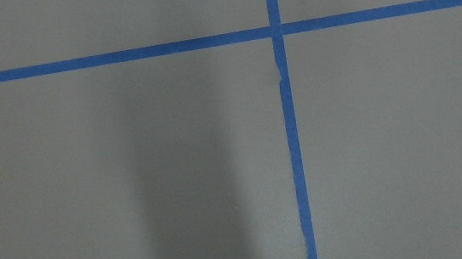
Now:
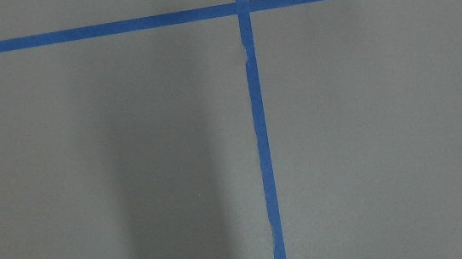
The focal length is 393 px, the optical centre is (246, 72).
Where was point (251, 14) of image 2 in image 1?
[284, 36]
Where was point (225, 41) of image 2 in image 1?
[259, 62]
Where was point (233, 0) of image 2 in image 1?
[267, 24]
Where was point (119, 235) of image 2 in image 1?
[160, 246]
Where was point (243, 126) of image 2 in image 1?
[277, 142]
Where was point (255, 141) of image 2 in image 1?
[289, 156]
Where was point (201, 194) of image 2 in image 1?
[237, 207]
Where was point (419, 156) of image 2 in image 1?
[446, 171]
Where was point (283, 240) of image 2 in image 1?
[316, 251]
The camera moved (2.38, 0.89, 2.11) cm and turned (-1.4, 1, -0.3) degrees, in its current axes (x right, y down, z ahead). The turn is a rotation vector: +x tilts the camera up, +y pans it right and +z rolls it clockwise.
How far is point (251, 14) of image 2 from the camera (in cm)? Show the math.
Same point in image 1: (284, 36)
Lens distortion: small
With the camera's turn undone = (284, 36) rotated by (1.4, -1, 0.3) degrees = (277, 27)
Parallax in x = 277 - 251 = 26 px
Pixels from centre = 277 - 246 = 31 px
Depth = (focal length * move right - pixels from centre * move ahead) / parallax = (393 * 2.38 - 31 * 2.11) / 26 = (935.34 - 65.41) / 26 = 869.93 / 26 = 33.5 cm
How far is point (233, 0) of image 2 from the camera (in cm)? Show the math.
Same point in image 1: (267, 24)
Lens distortion: small
With the camera's turn undone = (267, 24) rotated by (1.4, -1, 0.3) degrees = (260, 14)
Parallax in x = 260 - 233 = 27 px
Pixels from centre = 260 - 246 = 14 px
Depth = (focal length * move right - pixels from centre * move ahead) / parallax = (393 * 2.38 - 14 * 2.11) / 27 = (935.34 - 29.54) / 27 = 905.8 / 27 = 33.5 cm
